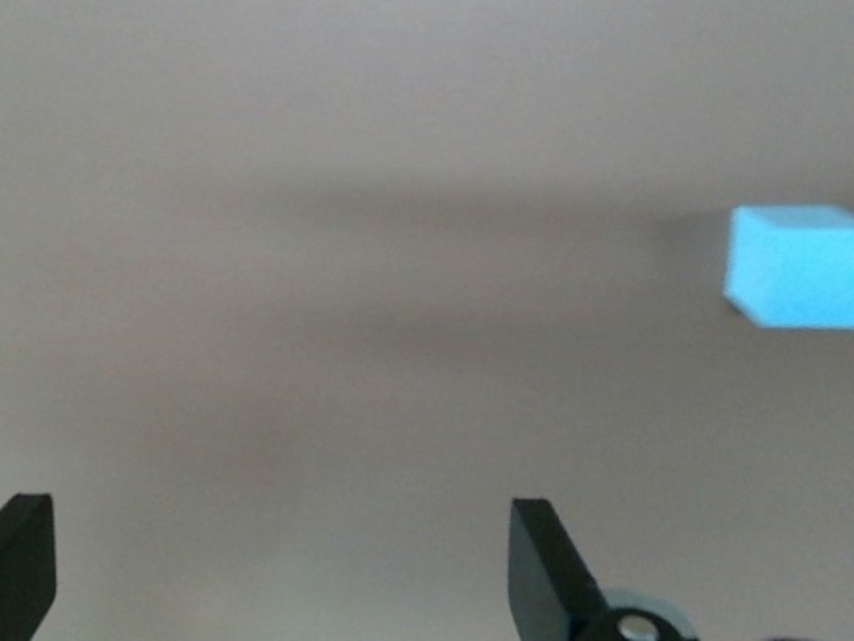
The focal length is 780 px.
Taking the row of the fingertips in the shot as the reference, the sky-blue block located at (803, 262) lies above it.
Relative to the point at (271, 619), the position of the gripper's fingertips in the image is higher.
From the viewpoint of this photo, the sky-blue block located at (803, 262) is 45.1 cm away.
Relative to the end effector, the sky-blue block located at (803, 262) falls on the right.
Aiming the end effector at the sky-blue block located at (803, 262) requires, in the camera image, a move up.
